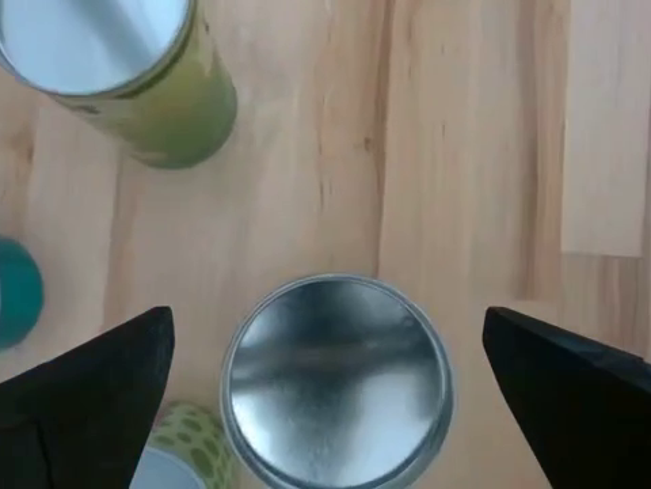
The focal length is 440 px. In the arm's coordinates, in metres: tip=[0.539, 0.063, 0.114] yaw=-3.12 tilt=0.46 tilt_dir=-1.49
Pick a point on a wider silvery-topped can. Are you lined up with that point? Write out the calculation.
Wider silvery-topped can: pixel (338, 386)
Where the gripper would land: (333, 318)
Offset right in the image ≈ 0.002 m
Offset up in the image ≈ -0.020 m
Image right, in the arm's axes = (cos(yaw), sin(yaw)) = (cos(-3.12), sin(-3.12)) = (-1.000, -0.022)
Image up, in the arm's axes = (-sin(yaw), cos(yaw)) = (0.022, -1.000)
Move = offset right × image right + offset up × image up = 0.002 × (-1.000, -0.022) + (-0.020) × (0.022, -1.000) = (-0.002, 0.020) m
New position = tip + move = (0.539, 0.063) + (-0.002, 0.020) = (0.537, 0.083) m
Distance to move = √((-0.002)² + 0.020²) = 0.02010 m
Lined up (within 0.02 m)? 0.02010 ≥ 0.02, so no
